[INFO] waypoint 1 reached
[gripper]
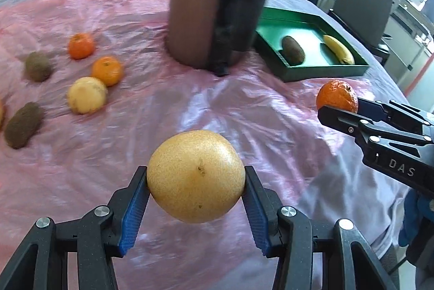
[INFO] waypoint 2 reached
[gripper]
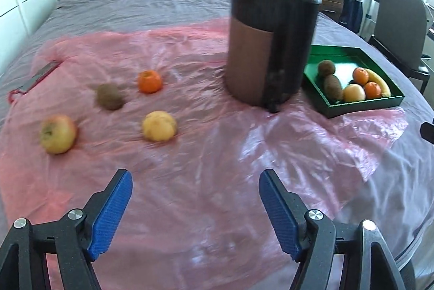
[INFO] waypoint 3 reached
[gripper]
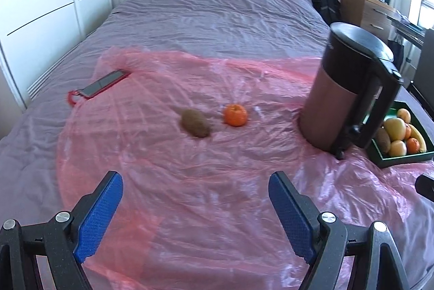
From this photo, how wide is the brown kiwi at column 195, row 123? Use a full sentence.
For the brown kiwi at column 195, row 123, the width is 0.046 m.
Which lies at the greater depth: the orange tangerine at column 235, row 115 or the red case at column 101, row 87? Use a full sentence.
Measured from the camera, the farther of the orange tangerine at column 235, row 115 and the red case at column 101, row 87 is the red case.
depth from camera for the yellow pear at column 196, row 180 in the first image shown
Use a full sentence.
In camera coordinates, the yellow pear at column 196, row 180 in the first image shown has a depth of 0.091 m.
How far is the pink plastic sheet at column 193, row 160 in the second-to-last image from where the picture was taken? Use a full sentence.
The camera sees the pink plastic sheet at column 193, row 160 in the second-to-last image at a depth of 0.285 m.
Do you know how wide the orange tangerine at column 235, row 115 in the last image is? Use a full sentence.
From the image, the width of the orange tangerine at column 235, row 115 in the last image is estimated at 0.051 m.
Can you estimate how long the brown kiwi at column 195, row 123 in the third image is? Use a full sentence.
Physically, the brown kiwi at column 195, row 123 in the third image is about 0.072 m in length.
